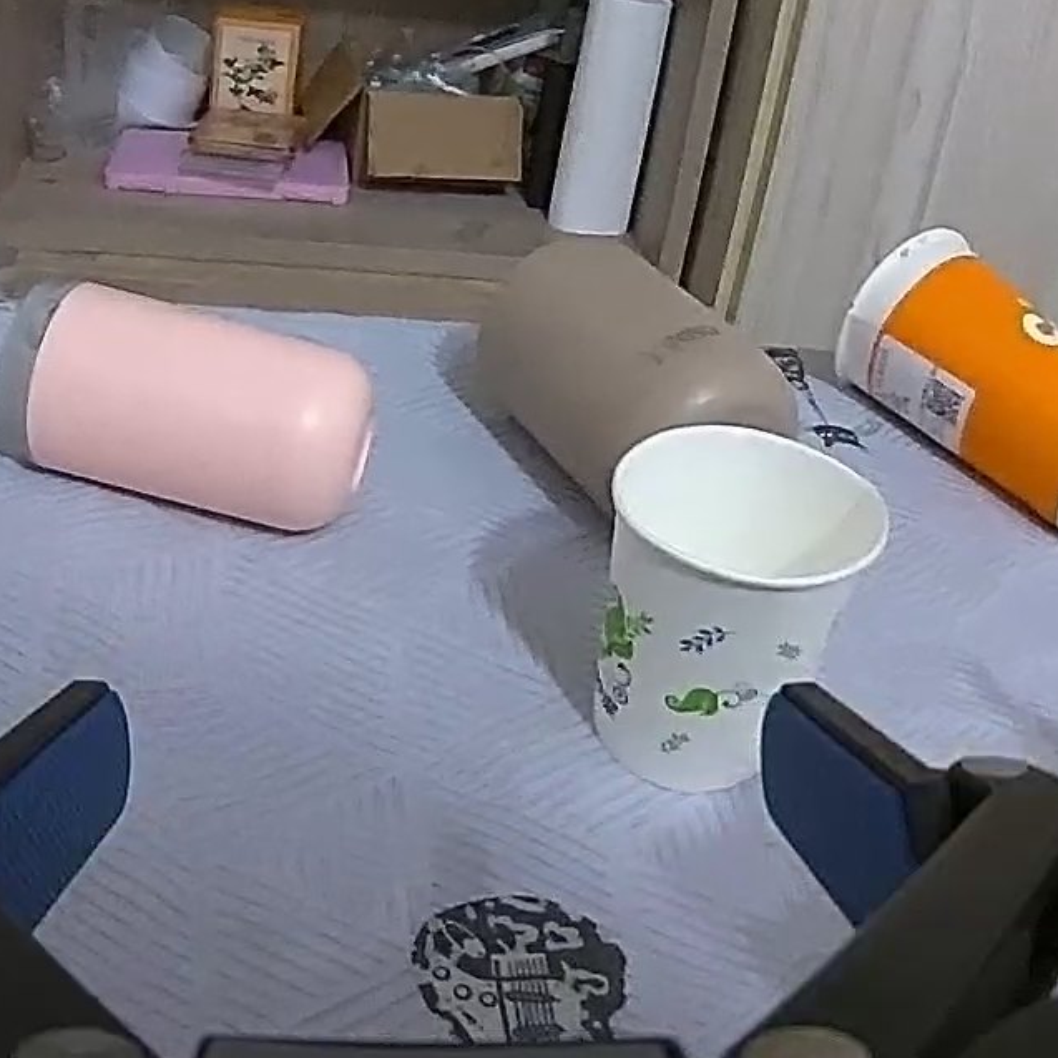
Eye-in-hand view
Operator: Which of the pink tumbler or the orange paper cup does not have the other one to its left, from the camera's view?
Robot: the pink tumbler
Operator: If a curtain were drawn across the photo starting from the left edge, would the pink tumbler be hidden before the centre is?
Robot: yes
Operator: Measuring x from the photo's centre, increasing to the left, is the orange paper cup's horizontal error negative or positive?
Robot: negative
